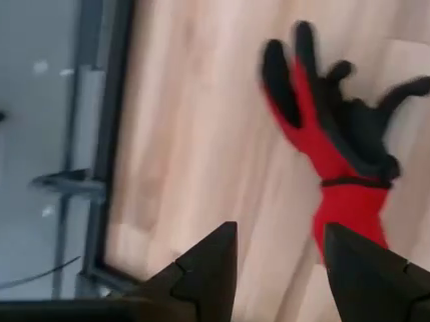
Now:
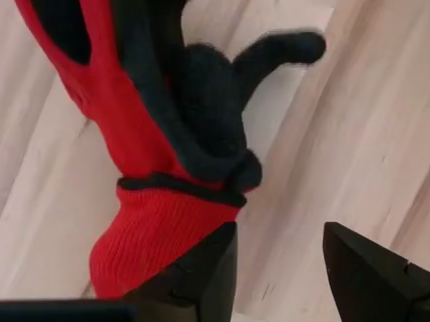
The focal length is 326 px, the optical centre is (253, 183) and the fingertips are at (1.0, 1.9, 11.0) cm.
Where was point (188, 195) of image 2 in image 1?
[359, 185]
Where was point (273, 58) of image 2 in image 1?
[399, 97]
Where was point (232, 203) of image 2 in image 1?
[383, 187]
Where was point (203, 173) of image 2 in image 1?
[365, 173]
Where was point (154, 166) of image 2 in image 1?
[340, 172]
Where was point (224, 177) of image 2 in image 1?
[376, 174]
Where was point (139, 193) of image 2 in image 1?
[332, 187]
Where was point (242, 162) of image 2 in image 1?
[386, 164]
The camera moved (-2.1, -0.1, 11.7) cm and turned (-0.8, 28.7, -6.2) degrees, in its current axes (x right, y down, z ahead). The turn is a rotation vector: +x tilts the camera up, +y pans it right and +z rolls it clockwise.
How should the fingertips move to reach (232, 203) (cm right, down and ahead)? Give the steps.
Match in image 1: (383, 187)
Lens distortion: small, but there's too little parallax to triangulate reliably
Depth ≈ 12.3 cm
Right of the camera = (x − centre x) × depth / focal length = (232 − 253) × 12.3 / 326 = -0.8 cm
Down from the camera = (y − centre y) × depth / focal length = (203 − 183) × 12.3 / 326 = 0.8 cm
From the fingertips = (right, down, depth) − fingertips = (-0.8, 0.8, 12.3) − (1.0, 1.9, 11.0) = (-1.8, -1.1, 1.3) cm
If I closed now, would that point be between the fingertips? no
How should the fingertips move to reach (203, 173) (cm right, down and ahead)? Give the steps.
Match in image 1: (365, 173)
Lens distortion: small
Corrected for the turn = (365, 173) rotated by (0.8, -28.7, 6.2) degrees = (198, 172)
Disparity in x = 198 − 203 = -5 px, too small to triangulate
Depth ≈ 11.4 cm
Right of the camera = (x − centre x) × depth / focal length = (203 − 253) × 11.4 / 326 = -1.7 cm
Down from the camera = (y − centre y) × depth / focal length = (173 − 183) × 11.4 / 326 = -0.3 cm
From the fingertips = (right, down, depth) − fingertips = (-1.7, -0.3, 11.4) − (1.0, 1.9, 11.0) = (-2.7, -2.2, 0.4) cm
If I closed now, would that point be between the fingertips? no
